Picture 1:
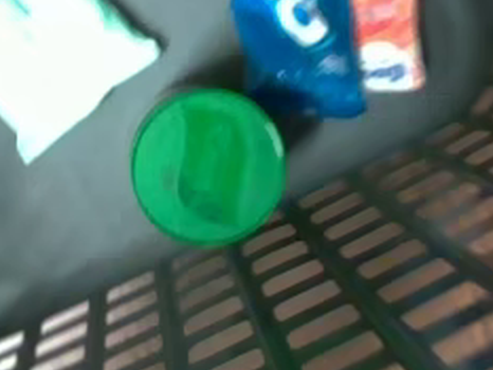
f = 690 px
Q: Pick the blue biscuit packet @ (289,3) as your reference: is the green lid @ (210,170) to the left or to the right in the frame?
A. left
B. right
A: A
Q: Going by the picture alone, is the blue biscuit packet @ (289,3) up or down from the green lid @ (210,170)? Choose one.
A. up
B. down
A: A
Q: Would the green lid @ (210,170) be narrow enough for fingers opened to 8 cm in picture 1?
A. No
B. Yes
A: B
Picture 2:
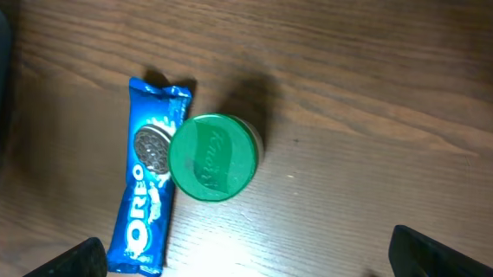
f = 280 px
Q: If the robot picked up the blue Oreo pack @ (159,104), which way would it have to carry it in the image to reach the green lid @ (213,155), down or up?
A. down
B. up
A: A
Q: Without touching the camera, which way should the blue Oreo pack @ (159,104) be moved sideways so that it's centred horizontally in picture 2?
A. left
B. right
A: B
